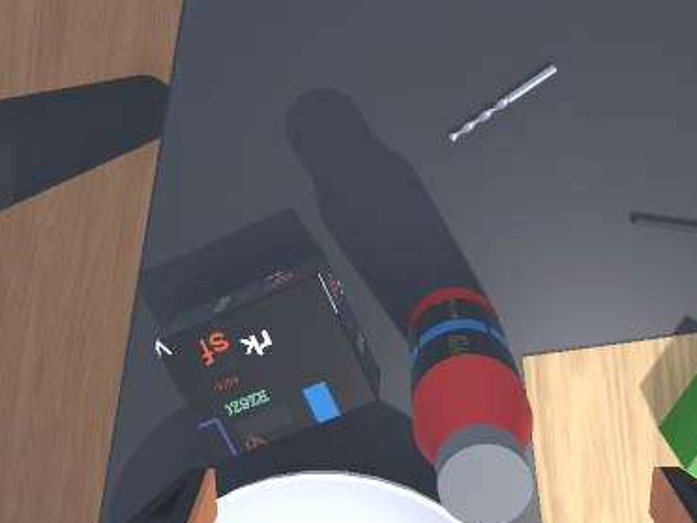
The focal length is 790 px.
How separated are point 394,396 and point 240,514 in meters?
0.10

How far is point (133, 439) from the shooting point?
40.4cm

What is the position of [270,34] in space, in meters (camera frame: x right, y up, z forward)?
(-0.034, 0.099, 0.344)

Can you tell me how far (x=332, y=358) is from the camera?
350 millimetres

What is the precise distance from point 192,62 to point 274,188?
0.217 ft

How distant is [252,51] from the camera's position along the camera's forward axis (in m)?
0.35

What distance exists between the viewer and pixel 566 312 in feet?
1.22

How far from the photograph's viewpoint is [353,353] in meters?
0.35

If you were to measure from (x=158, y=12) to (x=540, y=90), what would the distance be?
829mm

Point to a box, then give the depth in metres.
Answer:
(270, 358), 0.351 metres

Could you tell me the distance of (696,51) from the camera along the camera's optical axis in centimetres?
33.6

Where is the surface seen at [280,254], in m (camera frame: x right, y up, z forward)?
(-0.032, 0.004, 0.372)

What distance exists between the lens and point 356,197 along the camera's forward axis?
36.2 cm

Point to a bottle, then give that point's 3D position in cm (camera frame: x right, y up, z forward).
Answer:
(469,407), at (4.1, -5.0, 26.8)

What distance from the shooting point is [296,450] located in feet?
1.31
